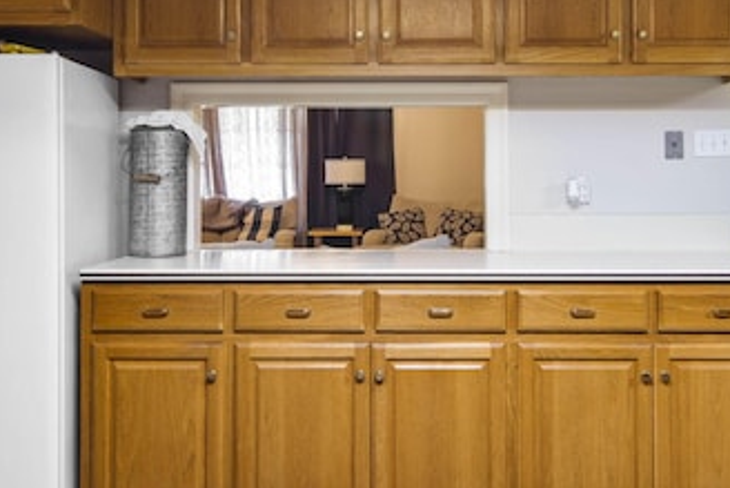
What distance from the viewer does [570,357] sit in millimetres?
2899

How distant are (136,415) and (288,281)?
664mm

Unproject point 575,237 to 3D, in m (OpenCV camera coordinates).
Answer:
(0.83, -0.03, 3.47)

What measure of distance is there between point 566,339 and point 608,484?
1.60ft

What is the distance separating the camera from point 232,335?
9.57 feet

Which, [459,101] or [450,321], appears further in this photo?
[459,101]

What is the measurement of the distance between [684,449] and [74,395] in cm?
201

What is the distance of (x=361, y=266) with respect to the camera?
9.92ft

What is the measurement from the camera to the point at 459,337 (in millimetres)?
2916

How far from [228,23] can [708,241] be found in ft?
6.70

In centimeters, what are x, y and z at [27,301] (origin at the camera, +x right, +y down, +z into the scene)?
(-107, 18, 279)

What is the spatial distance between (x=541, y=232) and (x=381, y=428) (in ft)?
3.50

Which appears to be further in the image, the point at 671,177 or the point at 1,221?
the point at 671,177

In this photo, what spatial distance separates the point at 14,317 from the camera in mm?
2787

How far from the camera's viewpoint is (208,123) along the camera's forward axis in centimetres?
602

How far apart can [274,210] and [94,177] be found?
9.78 ft

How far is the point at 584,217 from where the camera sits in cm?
347

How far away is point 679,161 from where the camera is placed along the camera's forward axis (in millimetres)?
3438

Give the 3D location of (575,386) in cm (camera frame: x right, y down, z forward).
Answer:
(69, 46, 291)

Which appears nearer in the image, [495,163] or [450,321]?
[450,321]

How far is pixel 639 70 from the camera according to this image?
3144mm
